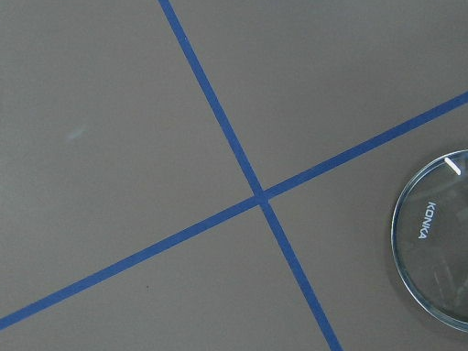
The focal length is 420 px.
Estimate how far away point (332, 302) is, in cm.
40.7
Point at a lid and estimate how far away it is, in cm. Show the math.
Pixel: (457, 246)
Opposite edges: (451, 152), (451, 326)
Apparent size = 326 - 152 = 174 px
Actual size ≈ 16.5 cm
Distance = focal length * actual size / apparent size = 420 * 16.5 / 174 = 39.8 cm
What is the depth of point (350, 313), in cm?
40.5
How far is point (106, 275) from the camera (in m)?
0.418
